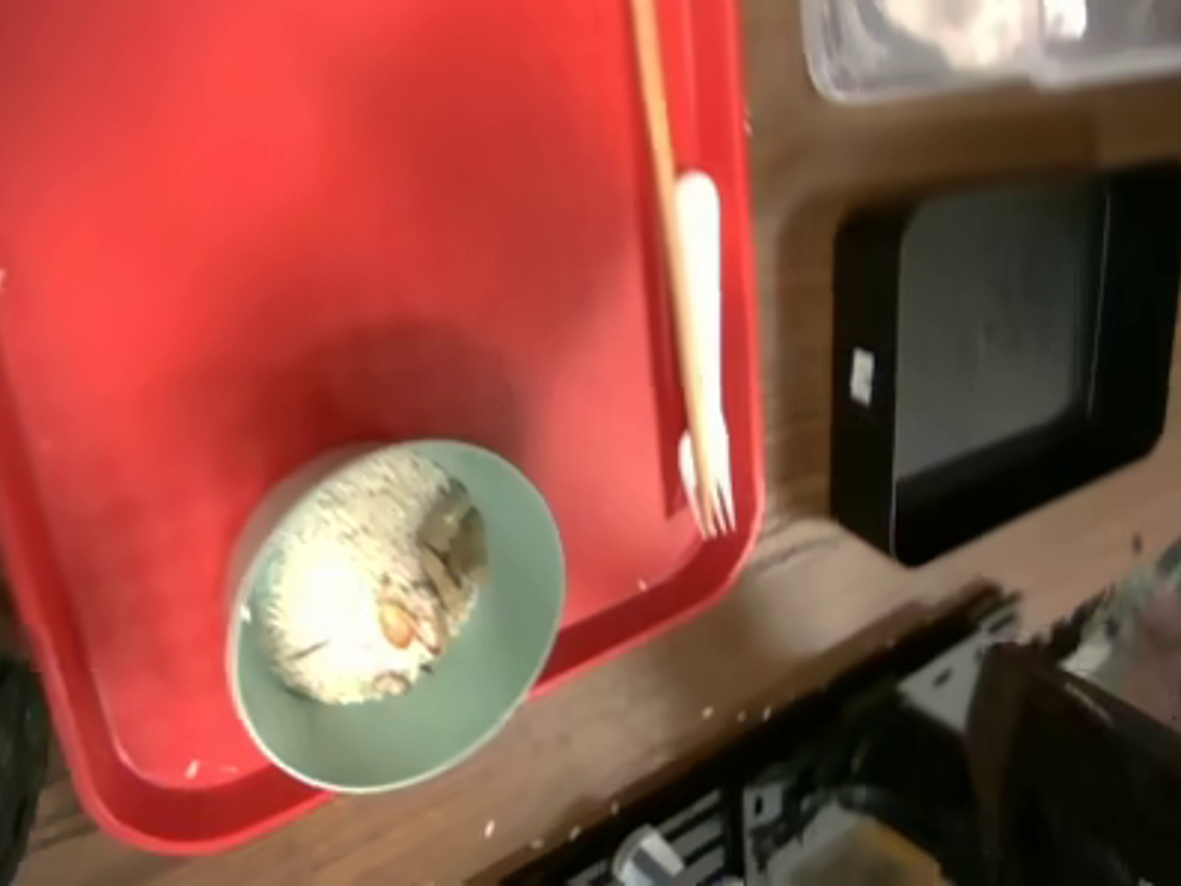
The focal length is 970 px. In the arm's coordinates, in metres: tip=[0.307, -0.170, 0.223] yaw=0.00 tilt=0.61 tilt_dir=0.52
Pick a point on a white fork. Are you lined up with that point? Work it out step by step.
White fork: pixel (700, 352)
Where the gripper would land if it went straight down: (105, 350)
Gap right in the picture ≈ 0.235 m
Gap up in the picture ≈ -0.019 m
Picture right, in the arm's axes = (cos(yaw), sin(yaw)) = (cos(0.00), sin(0.00)) = (1.000, 0.000)
Picture up, in the arm's axes = (-sin(yaw), cos(yaw)) = (0.000, 1.000)
Move = gap right × picture right + gap up × picture up = 0.235 × (1.000, 0.000) + (-0.019) × (0.000, 1.000) = (0.235, -0.019) m
Goal = tip + move = (0.307, -0.170) + (0.235, -0.019) = (0.542, -0.189) m
Length of the move = √(0.235² + (-0.019)²) = 0.236 m
Lined up (within 0.02 m)? 0.236 ≥ 0.02, so no
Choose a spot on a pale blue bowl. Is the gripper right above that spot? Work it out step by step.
Pale blue bowl: pixel (397, 616)
Where the gripper would land if it went straight down: (105, 350)
Gap right in the picture ≈ 0.089 m
Gap up in the picture ≈ -0.101 m
Picture right, in the arm's axes = (cos(yaw), sin(yaw)) = (cos(0.00), sin(0.00)) = (1.000, 0.000)
Picture up, in the arm's axes = (-sin(yaw), cos(yaw)) = (0.000, 1.000)
Move = gap right × picture right + gap up × picture up = 0.089 × (1.000, 0.000) + (-0.101) × (0.000, 1.000) = (0.089, -0.101) m
Goal = tip + move = (0.307, -0.170) + (0.089, -0.101) = (0.396, -0.271) m
Length of the move = √(0.089² + (-0.101)²) = 0.135 m
Lined up (within 0.02 m)? 0.135 ≥ 0.02, so no
